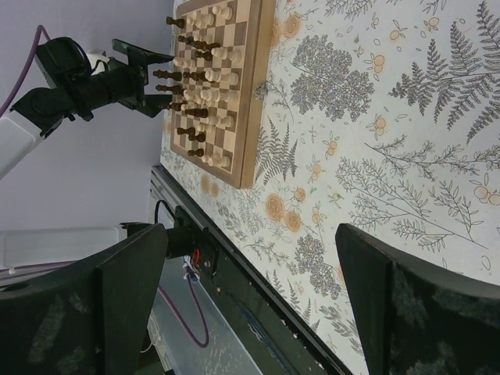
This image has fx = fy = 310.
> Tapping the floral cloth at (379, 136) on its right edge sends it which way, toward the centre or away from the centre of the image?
Toward the centre.
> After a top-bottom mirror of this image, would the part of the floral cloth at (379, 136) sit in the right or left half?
Right.
